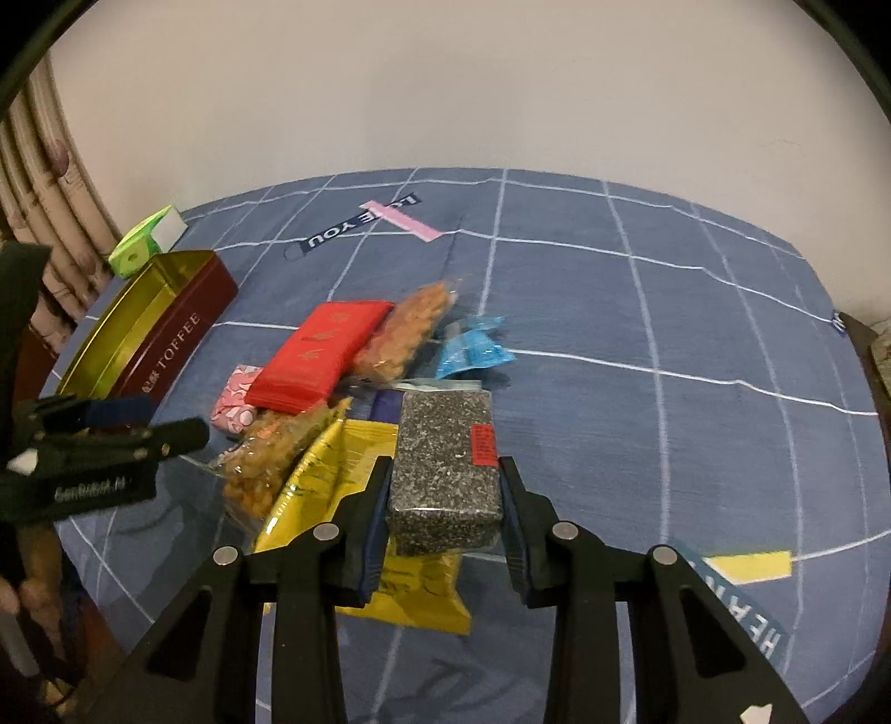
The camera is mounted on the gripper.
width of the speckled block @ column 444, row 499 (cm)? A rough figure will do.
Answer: 3cm.
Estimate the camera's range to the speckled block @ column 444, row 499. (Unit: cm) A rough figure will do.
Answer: 10cm.
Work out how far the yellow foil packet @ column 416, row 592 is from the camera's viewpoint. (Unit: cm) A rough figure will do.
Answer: 11cm.
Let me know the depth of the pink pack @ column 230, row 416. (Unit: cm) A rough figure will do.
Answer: 18cm.
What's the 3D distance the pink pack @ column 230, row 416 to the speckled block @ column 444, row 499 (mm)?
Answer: 160mm.
